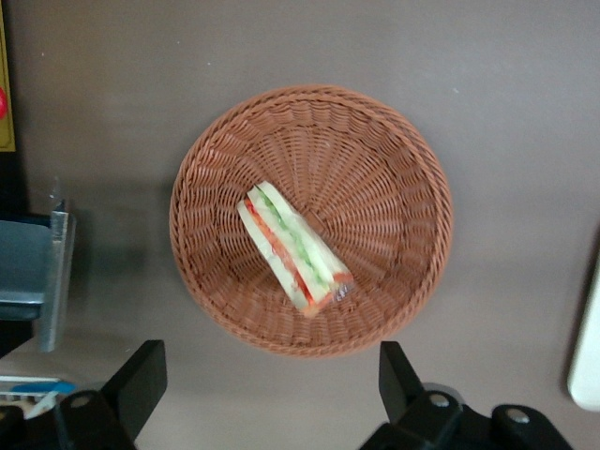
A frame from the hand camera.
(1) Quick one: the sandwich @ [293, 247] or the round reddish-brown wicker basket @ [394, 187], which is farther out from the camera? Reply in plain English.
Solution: From the camera's viewpoint, the farther of the round reddish-brown wicker basket @ [394, 187] and the sandwich @ [293, 247] is the round reddish-brown wicker basket.
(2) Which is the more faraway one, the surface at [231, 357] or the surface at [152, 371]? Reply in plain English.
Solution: Looking at the surface at [231, 357] and the surface at [152, 371], the one further back is the surface at [231, 357].
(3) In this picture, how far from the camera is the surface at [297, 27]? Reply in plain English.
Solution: Along the camera's viewing axis, the surface at [297, 27] is 380 millimeters out.
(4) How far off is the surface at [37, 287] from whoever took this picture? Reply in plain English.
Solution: The depth of the surface at [37, 287] is 392 millimeters.
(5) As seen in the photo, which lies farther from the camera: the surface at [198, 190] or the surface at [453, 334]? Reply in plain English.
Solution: Comparing how far the surface at [198, 190] and the surface at [453, 334] are from the camera, the farther is the surface at [453, 334].
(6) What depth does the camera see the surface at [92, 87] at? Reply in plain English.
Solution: The range from the camera to the surface at [92, 87] is 403 millimeters.
